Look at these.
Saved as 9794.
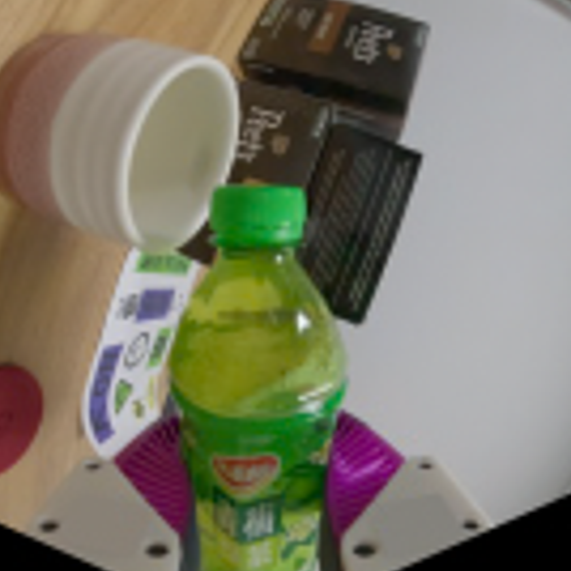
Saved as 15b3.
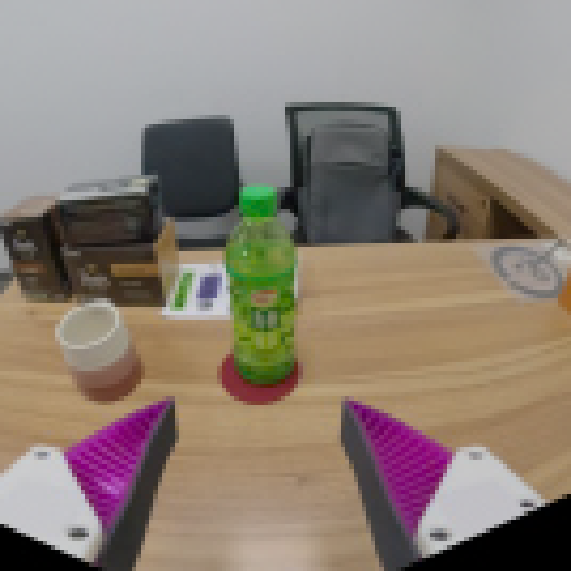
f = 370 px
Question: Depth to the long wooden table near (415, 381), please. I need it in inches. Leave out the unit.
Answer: 15.2

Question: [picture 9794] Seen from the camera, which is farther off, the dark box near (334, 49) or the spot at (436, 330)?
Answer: spot at (436, 330)

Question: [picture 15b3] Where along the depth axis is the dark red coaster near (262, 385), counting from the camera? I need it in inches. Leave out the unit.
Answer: 15.2

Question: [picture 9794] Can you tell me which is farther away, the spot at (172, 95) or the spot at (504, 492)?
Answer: spot at (504, 492)

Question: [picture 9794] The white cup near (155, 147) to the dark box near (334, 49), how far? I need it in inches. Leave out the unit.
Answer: 7.3

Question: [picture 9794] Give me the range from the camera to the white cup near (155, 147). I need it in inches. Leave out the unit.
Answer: 6.0

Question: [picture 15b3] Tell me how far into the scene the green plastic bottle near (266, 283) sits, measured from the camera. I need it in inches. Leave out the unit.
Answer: 12.4

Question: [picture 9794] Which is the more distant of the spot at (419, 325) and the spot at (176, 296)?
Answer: spot at (419, 325)

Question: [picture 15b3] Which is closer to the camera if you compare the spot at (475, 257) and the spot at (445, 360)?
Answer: spot at (445, 360)

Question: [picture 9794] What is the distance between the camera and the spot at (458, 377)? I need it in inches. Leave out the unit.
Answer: 48.3

